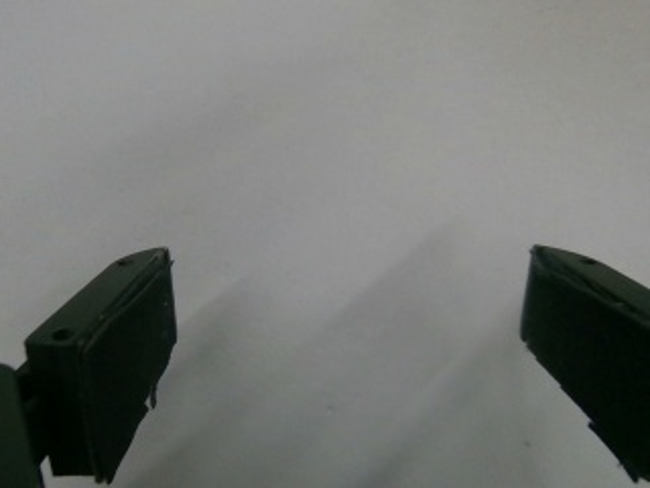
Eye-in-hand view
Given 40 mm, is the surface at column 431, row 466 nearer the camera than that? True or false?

False

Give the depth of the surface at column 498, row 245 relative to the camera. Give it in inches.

5.2

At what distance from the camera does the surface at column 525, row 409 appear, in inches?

4.5

